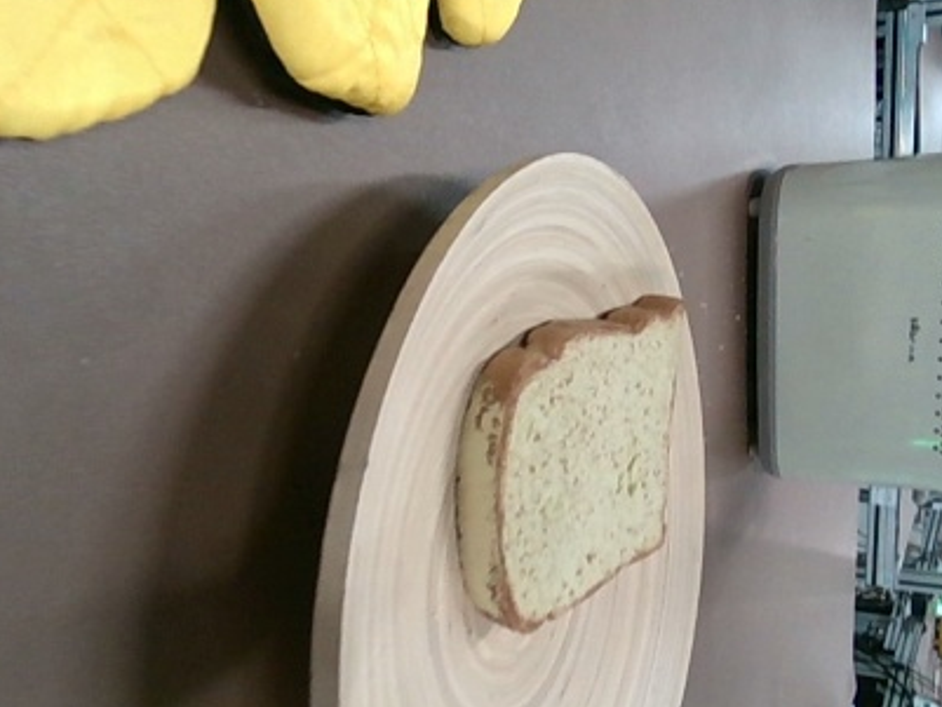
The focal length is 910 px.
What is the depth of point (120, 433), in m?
0.206
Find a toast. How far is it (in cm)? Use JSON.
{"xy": [579, 466], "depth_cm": 34.1}
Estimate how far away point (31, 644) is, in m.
0.190
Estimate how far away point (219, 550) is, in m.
0.235
